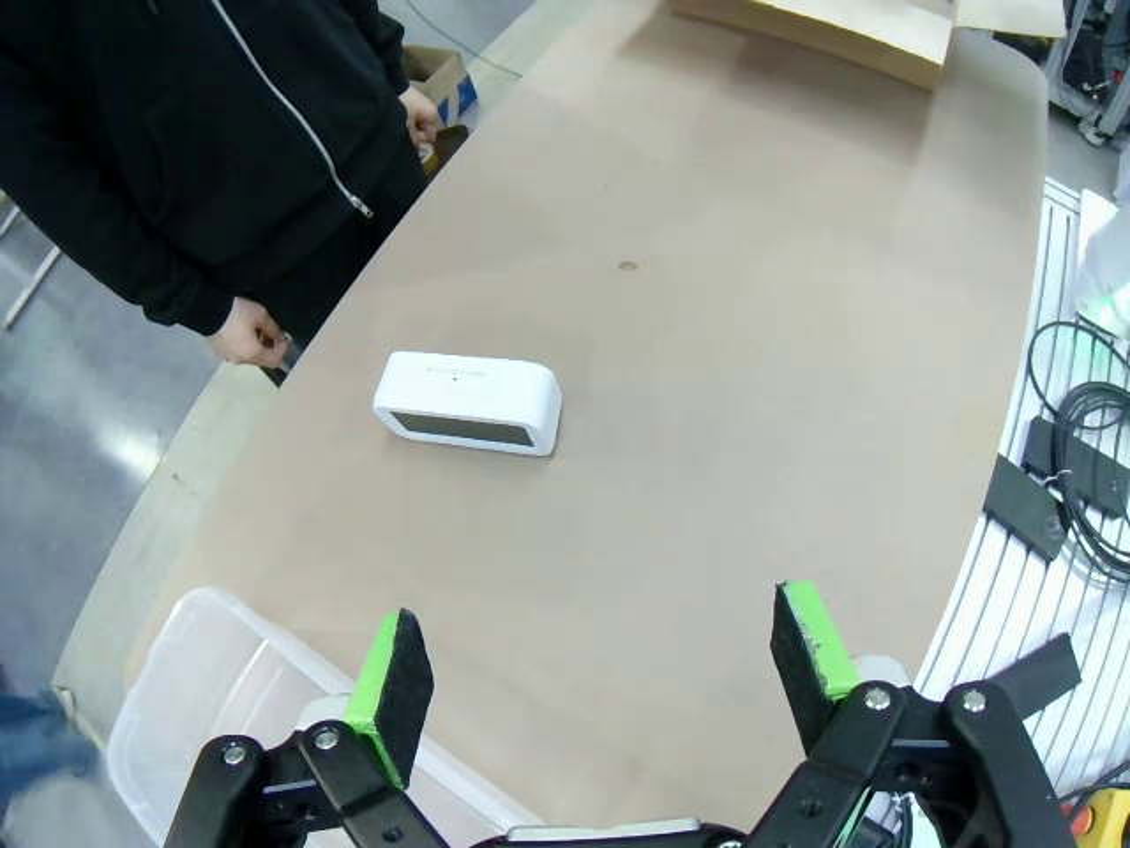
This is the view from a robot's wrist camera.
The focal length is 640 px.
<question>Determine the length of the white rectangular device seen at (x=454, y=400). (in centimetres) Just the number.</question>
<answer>13.9</answer>
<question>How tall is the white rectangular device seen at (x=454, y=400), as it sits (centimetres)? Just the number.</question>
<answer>7.1</answer>
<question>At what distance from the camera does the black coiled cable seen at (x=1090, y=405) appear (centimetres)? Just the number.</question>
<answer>55.3</answer>
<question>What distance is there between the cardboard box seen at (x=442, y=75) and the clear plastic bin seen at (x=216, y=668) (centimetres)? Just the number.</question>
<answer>184.4</answer>
